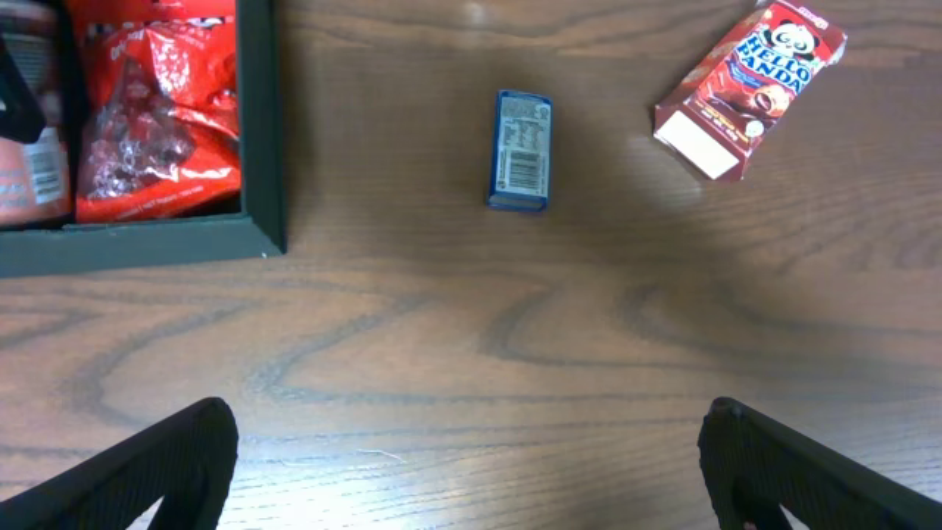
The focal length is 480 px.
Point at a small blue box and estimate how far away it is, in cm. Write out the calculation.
Location: (518, 193)
Endpoints: (517, 209), (527, 95)
Apparent span = √((527 - 517)² + (209 - 95)²) = 114 px
Physical span ≈ 7.9 cm
Distance from the camera = focal length · physical span / apparent span = 480 · 7.9 / 114 = 33.3 cm
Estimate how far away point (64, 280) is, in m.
0.274
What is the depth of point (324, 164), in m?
0.315
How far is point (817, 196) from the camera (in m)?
0.372
